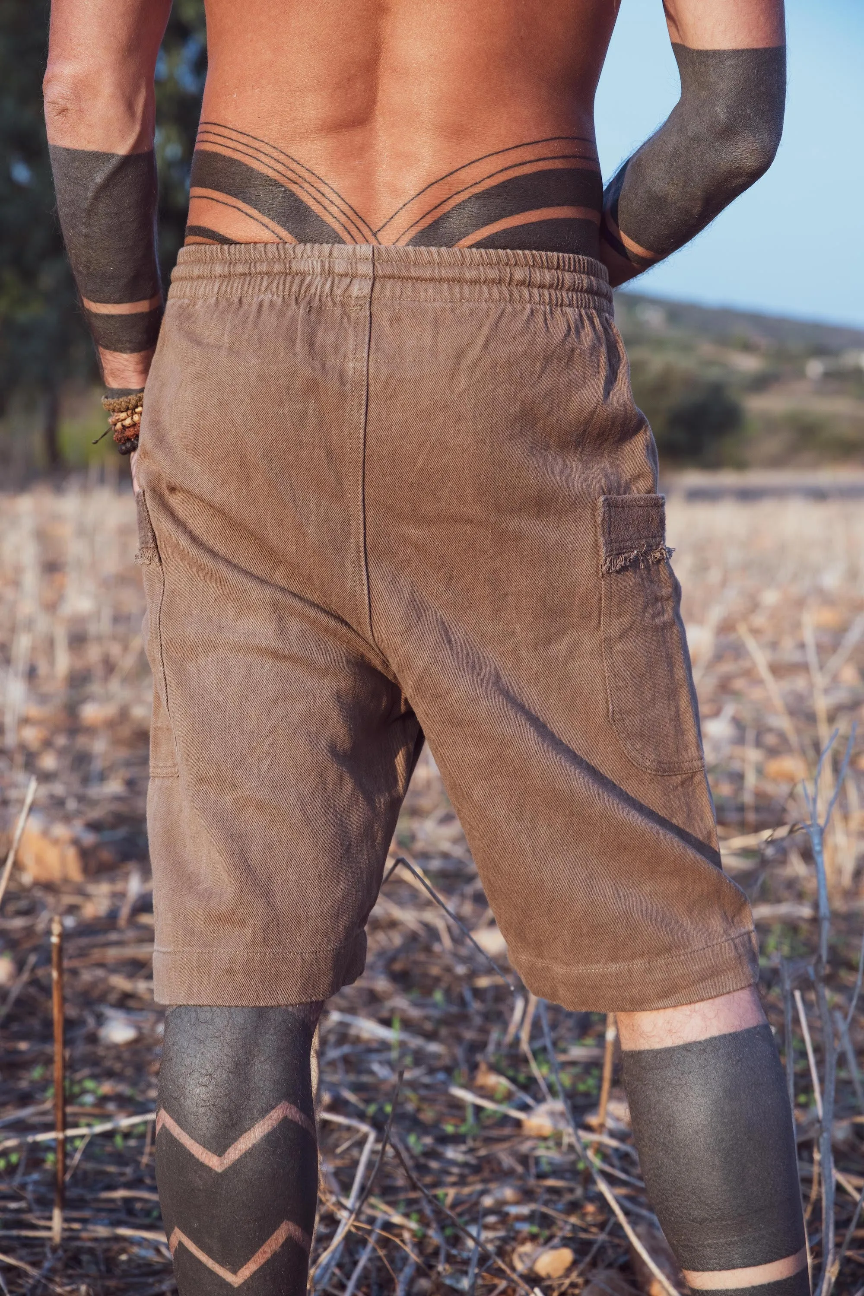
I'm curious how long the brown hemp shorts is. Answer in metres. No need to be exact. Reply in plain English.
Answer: At its longest, the brown hemp shorts measures roughly 0.6 m.
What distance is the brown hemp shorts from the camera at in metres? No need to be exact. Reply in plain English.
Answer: Relative to the camera, the brown hemp shorts sits at a depth of 1.3 m.
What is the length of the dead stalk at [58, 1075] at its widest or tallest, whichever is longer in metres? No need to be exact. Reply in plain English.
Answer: At full length, the dead stalk at [58, 1075] measures close to 0.3 m.
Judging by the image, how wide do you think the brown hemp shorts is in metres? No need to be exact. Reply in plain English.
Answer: Edge to edge, the brown hemp shorts spans 0.4 m.
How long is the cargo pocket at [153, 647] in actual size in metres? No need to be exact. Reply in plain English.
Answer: Judging from the image, the cargo pocket at [153, 647] is about 0.2 m long.
